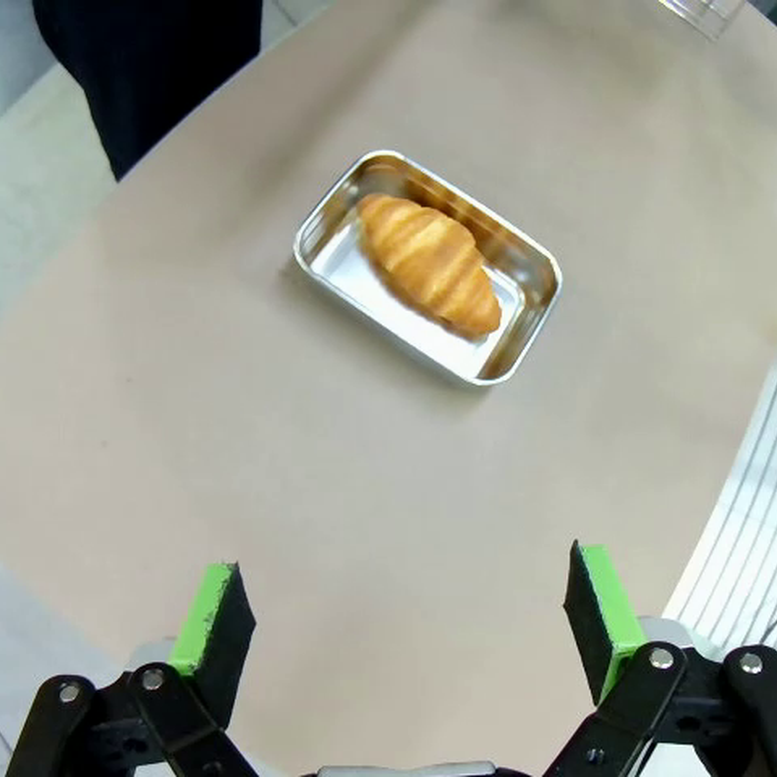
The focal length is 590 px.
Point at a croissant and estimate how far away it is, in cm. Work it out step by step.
Pixel: (424, 254)
Edges: (360, 216), (498, 304)
Span in pixels = sqrt((498 - 360)^2 + (304 - 216)^2) = 164 px
Actual span ≈ 13.0 cm
Distance = focal length * actual span / span in pixels = 590 * 13.0 / 164 = 46.8 cm
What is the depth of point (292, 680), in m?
0.396
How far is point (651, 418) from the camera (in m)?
0.490
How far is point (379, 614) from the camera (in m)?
0.417
